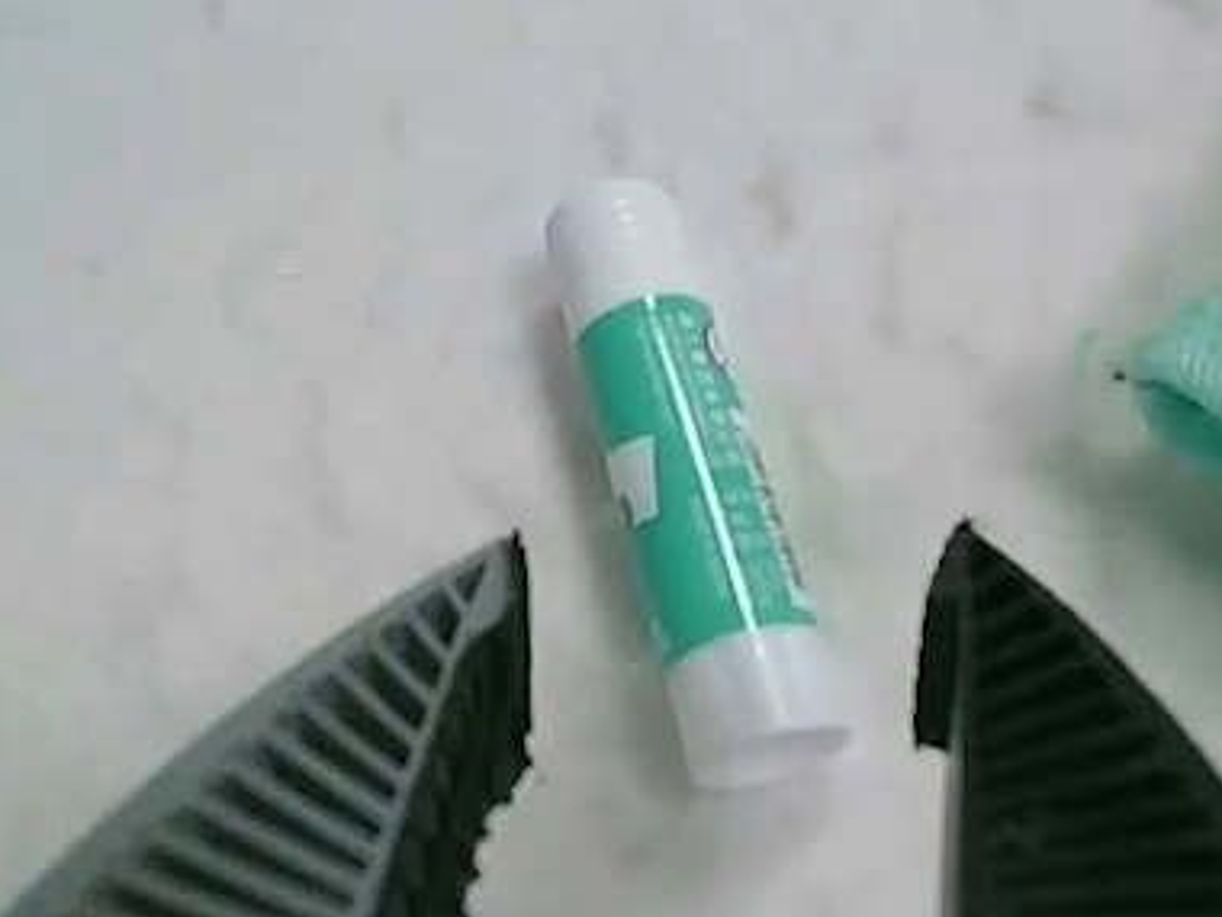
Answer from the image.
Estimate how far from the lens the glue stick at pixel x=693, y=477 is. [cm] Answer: The z-distance from the camera to the glue stick at pixel x=693, y=477 is 19.1 centimetres.
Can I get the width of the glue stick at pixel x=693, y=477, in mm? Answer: Width-wise, the glue stick at pixel x=693, y=477 comes in at 21 millimetres.
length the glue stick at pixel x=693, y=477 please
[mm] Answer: The span of the glue stick at pixel x=693, y=477 along its longest direction is 89 millimetres.
